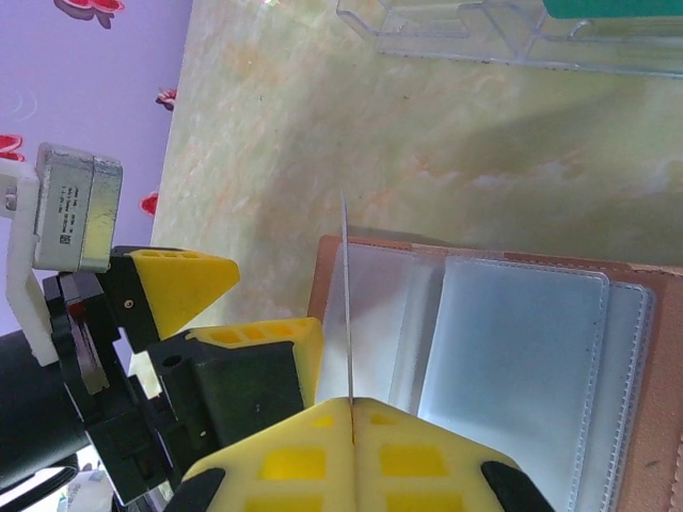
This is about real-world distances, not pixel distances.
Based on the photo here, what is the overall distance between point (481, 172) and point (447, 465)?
0.405 feet

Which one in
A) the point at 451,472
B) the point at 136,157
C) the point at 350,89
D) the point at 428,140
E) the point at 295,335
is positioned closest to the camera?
the point at 451,472

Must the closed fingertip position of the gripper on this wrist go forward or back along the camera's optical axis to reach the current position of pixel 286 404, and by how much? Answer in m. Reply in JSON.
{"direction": "forward", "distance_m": 0.067}

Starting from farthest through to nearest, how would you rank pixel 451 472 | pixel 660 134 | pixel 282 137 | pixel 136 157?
pixel 136 157 → pixel 282 137 → pixel 660 134 → pixel 451 472

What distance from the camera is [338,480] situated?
0.060 m

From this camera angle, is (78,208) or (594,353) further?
(78,208)

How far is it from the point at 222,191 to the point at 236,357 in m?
0.273

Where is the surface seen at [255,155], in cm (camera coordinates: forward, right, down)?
(33.8, -7.2, -8.3)

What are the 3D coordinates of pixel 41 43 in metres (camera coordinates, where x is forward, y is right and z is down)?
(0.572, -0.422, -0.297)

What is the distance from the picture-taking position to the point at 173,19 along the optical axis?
2.217 feet

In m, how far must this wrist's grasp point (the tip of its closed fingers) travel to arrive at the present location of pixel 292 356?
0.068

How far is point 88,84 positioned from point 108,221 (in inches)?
23.42

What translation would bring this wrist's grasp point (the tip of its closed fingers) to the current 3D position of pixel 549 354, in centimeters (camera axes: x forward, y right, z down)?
(3.7, 6.2, -0.6)

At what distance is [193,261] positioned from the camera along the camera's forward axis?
0.250 metres

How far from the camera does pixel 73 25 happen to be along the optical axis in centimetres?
59.5

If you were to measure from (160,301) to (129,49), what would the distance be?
574 millimetres

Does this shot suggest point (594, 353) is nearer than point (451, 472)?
No

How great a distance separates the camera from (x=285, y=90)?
1.027ft

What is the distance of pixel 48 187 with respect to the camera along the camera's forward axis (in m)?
0.136

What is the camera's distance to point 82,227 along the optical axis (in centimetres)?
14.5

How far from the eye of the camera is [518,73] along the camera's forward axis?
0.512 ft

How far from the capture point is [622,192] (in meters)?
0.121

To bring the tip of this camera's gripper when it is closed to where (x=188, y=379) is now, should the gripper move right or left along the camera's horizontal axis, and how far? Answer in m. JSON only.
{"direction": "left", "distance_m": 0.054}

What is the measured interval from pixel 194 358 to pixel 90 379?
0.038m

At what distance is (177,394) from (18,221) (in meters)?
0.077

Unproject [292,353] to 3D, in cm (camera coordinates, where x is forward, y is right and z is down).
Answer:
(15.7, -2.0, 3.7)

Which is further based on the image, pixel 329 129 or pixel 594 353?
pixel 329 129
